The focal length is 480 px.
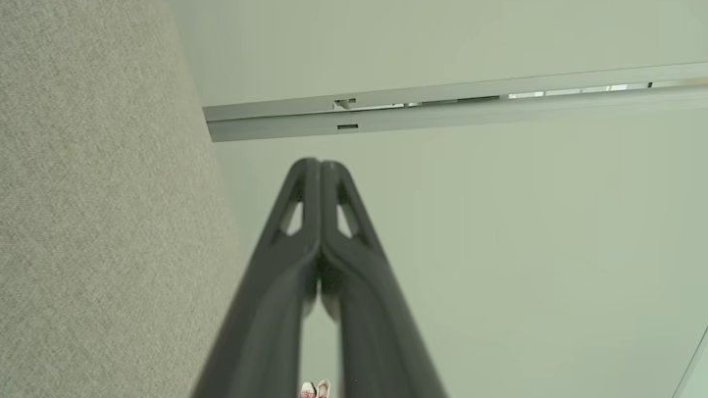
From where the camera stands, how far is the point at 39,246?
0.626 ft

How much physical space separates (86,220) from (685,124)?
0.86 m

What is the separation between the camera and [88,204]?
0.730ft

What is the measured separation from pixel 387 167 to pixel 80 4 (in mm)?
623

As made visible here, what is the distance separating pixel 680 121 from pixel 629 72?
134 mm

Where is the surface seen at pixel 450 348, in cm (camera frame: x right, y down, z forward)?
(20.1, 31.4, 107.7)

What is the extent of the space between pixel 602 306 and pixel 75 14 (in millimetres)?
1053

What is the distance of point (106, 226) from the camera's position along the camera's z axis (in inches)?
9.37

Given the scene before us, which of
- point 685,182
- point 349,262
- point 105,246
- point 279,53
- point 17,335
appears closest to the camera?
point 349,262

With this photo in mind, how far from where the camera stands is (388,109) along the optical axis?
0.75 metres

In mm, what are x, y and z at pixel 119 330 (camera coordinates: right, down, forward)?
(-125, 71, 250)

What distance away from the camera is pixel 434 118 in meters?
0.75

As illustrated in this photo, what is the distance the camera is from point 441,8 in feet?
2.10

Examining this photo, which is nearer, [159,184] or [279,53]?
[159,184]

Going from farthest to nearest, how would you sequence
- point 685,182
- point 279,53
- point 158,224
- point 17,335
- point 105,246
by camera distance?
point 685,182, point 279,53, point 158,224, point 105,246, point 17,335

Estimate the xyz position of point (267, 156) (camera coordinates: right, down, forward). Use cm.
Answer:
(-14.8, -7.3, 80.0)

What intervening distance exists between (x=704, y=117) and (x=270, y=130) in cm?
67.6

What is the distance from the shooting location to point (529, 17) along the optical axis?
651 mm

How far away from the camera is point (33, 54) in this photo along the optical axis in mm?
184

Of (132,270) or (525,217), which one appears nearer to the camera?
(132,270)

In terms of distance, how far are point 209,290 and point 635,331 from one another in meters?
0.98

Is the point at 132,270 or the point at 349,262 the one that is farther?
the point at 132,270

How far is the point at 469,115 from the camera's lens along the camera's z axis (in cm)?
74.1
